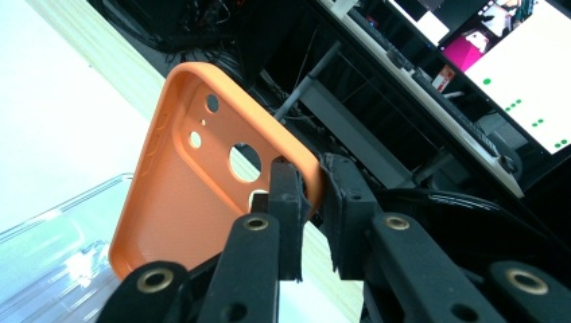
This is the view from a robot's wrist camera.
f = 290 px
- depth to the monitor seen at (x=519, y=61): 111.5 cm.
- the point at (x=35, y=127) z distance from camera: 22.6 cm.
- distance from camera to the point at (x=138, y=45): 148.5 cm.
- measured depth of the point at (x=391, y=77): 84.2 cm.
